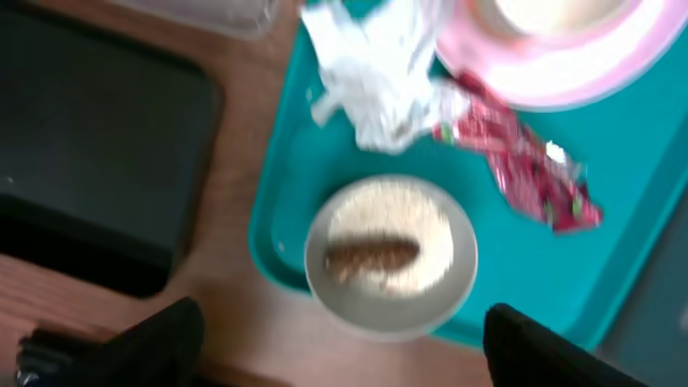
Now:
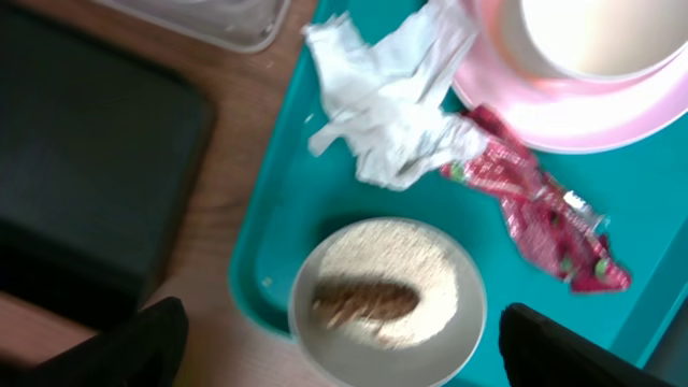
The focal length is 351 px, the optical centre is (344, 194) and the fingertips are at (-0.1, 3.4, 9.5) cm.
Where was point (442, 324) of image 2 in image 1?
[441, 270]
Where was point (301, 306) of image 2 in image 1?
[315, 266]
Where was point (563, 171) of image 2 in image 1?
[546, 128]
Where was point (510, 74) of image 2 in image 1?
[486, 38]
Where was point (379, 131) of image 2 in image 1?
[373, 99]
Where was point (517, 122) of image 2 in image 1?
[499, 83]
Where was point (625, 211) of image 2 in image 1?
[602, 159]
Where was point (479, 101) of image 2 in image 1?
[461, 66]
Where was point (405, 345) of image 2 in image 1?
[411, 291]
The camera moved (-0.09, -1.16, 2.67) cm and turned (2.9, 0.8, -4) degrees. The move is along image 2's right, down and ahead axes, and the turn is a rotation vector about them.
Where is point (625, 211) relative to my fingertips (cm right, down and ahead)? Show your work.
In image 1: (602, 159)
Lens distortion: small
Without the rotation = (602, 159) rotated by (-2.9, -0.8, 4) degrees = (595, 195)
Disparity in x = 595 - 625 = -30 px
Pixels from centre = 595 - 344 = 251 px
Depth = (focal length · move right - pixels from centre · move ahead) / disparity = (351 · (-0.09) - 251 · 2.67) / (-30) = (-31.59 - 670.17) / (-30) = -701.76 / (-30) = 23.4 cm
Right of the camera ≈ 19.0 cm
Down from the camera ≈ 1.1 cm
Offset = (right, down, depth) - fingertips = (19.0, 1.1, 23.4) - (-0.1, 3.4, 9.5) = (19.1, -2.3, 13.9) cm
Between the fingers? no
